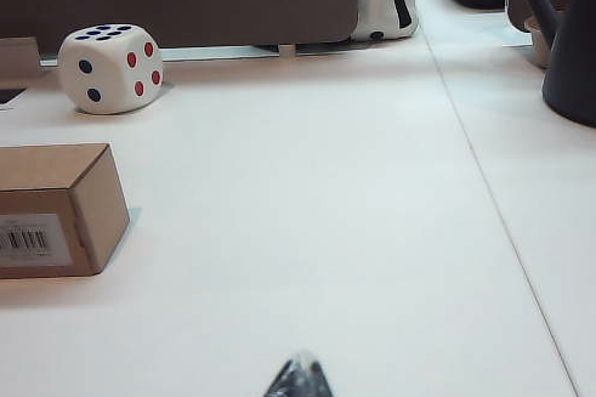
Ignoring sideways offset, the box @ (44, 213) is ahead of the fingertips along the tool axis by 8.1 inches.
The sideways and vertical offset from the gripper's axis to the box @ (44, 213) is 7.4 inches to the left and 5.2 inches down.
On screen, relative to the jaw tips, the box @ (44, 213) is higher.
